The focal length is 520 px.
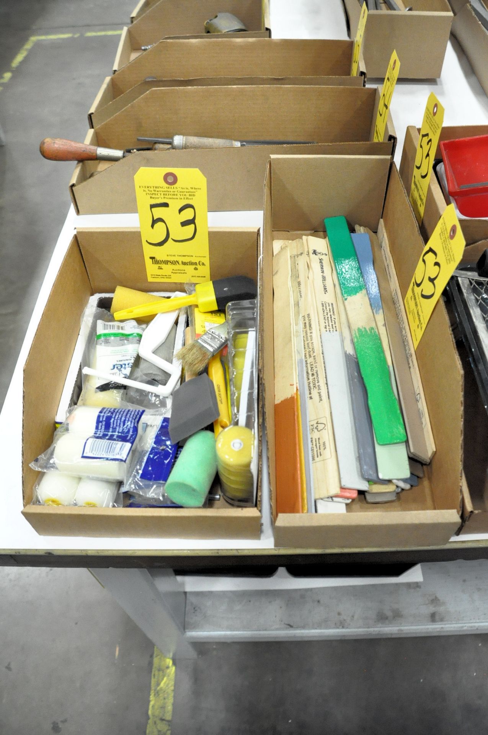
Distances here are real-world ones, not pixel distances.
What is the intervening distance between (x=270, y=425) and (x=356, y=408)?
0.63ft

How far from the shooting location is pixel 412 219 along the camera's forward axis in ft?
3.23

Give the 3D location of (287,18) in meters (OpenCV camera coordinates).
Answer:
(0.15, -1.21, 1.83)

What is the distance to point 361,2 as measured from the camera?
1.69 meters

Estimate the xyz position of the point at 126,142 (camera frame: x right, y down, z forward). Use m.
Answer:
(-0.32, -0.61, 1.42)

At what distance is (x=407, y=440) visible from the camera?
0.86 meters

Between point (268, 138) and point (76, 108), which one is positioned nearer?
point (268, 138)

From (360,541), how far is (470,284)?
46 cm

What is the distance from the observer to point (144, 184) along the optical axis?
1.04 m

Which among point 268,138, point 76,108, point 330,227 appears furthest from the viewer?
point 76,108

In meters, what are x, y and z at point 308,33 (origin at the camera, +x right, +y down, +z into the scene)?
(0.22, -1.12, 1.76)

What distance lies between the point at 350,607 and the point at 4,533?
94 cm

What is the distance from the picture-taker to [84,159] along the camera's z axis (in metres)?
1.28

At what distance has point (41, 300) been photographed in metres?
1.10

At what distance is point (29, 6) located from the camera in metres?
4.39

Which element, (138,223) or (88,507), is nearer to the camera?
(88,507)

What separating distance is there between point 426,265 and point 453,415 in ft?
0.86

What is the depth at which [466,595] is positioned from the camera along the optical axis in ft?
4.45

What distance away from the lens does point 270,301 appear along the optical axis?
101 cm

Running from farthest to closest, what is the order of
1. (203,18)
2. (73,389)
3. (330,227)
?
(203,18), (330,227), (73,389)

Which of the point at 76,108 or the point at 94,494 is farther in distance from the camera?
the point at 76,108

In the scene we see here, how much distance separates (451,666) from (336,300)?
112cm

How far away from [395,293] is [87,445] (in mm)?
668
